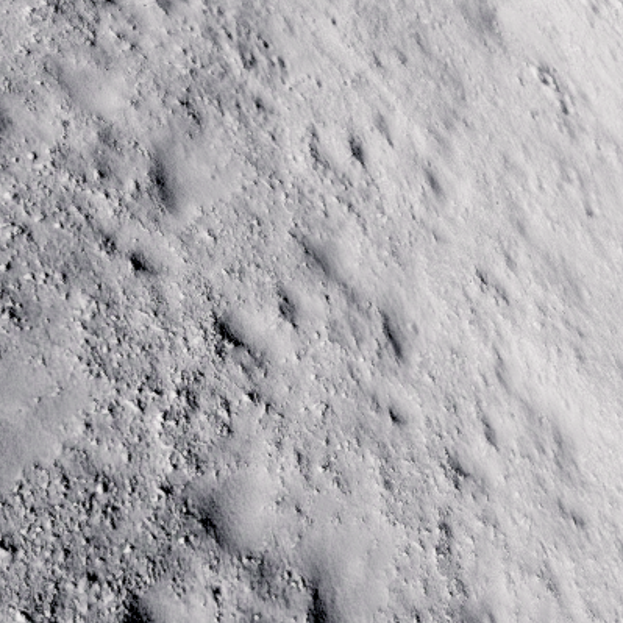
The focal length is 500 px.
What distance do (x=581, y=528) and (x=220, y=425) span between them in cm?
677

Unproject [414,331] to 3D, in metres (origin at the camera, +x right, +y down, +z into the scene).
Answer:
(1.81, 0.35, 8.45)

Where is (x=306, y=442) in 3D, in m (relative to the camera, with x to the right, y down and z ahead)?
(-0.02, 1.68, 6.53)

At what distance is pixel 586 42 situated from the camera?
18015 mm

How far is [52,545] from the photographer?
4775 mm

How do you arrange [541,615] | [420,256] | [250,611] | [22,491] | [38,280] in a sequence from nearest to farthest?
[22,491]
[250,611]
[38,280]
[541,615]
[420,256]

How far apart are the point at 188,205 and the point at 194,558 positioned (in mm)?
4410

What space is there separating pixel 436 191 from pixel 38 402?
8.28m

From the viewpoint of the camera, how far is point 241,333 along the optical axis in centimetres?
673

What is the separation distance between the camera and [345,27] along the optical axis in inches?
454

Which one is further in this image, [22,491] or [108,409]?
[108,409]

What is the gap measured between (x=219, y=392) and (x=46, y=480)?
1907 millimetres

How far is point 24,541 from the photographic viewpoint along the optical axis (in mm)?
4687

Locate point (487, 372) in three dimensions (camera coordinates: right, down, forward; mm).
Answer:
(3300, 1130, 8930)

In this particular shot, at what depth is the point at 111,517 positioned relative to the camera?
5111mm

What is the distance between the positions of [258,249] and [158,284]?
1.64m

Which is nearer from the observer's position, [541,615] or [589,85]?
[541,615]

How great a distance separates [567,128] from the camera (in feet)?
46.9

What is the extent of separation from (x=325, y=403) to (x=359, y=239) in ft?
10.4

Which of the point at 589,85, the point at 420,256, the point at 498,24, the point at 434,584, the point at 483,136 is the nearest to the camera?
the point at 434,584

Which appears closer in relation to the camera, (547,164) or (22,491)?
(22,491)

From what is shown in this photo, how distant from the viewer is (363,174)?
31.3ft

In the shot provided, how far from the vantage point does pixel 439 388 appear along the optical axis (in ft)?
26.8
